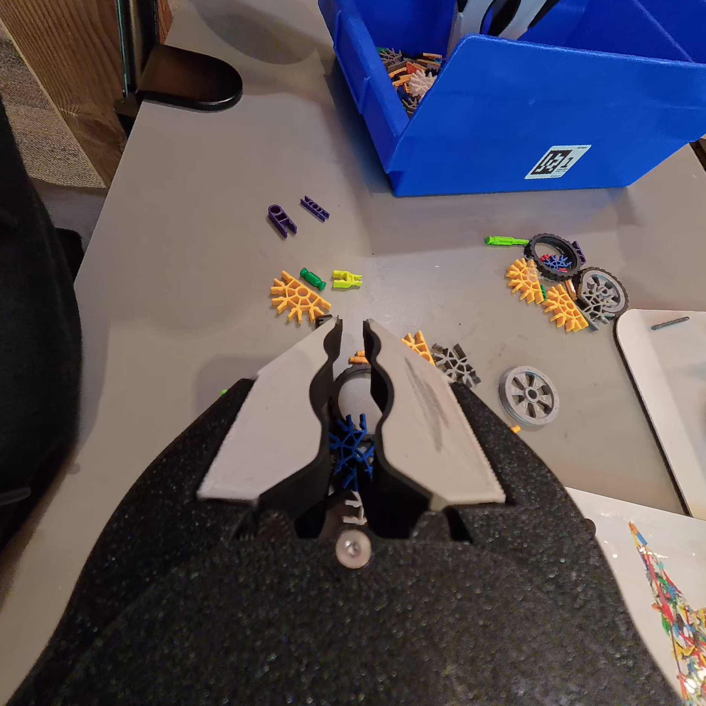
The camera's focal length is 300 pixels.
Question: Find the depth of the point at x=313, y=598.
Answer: about 45 millimetres

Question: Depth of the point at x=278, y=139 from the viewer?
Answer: about 240 millimetres

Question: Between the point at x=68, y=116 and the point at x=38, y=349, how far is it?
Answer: about 663 millimetres

